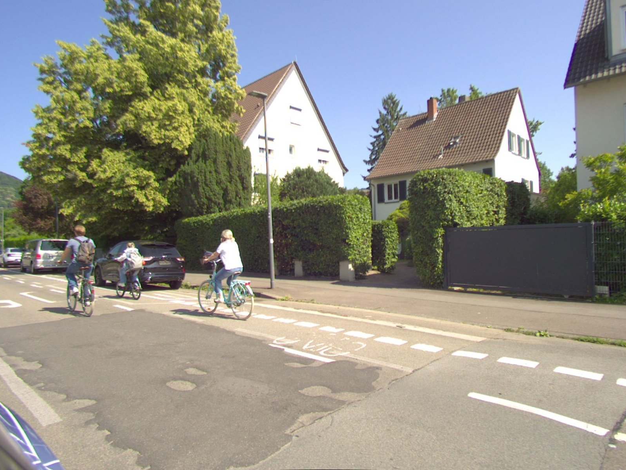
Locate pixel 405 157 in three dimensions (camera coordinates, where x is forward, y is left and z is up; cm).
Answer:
(2747, -663, 535)

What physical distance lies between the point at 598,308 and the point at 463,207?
4276 millimetres

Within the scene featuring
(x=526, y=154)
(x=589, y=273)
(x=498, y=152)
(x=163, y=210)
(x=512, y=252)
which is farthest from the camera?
(x=526, y=154)

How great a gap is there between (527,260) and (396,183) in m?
22.1

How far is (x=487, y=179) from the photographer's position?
11839 mm

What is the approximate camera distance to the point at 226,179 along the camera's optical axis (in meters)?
20.1

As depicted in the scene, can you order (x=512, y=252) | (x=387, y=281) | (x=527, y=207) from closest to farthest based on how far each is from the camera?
(x=512, y=252)
(x=387, y=281)
(x=527, y=207)

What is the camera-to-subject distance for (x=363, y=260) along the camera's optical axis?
1319 centimetres

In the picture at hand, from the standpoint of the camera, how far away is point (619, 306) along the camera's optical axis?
6980 millimetres

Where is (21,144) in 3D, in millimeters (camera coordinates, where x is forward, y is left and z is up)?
(19015, 13724, 4152)

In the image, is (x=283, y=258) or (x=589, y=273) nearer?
(x=589, y=273)

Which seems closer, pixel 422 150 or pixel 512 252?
pixel 512 252

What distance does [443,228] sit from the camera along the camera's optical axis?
1042 centimetres

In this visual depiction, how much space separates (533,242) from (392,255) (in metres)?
6.32

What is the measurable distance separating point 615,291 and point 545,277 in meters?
1.31

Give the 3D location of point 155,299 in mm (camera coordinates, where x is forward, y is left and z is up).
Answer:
(10472, 4123, -1639)

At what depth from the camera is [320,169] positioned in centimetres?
2821

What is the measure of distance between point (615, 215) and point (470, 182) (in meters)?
3.62

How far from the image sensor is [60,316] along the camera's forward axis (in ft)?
26.2

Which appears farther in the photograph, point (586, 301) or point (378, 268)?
point (378, 268)

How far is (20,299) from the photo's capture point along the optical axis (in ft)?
36.8

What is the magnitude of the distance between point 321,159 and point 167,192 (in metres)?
15.8

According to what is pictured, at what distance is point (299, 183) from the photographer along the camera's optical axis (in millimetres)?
24894
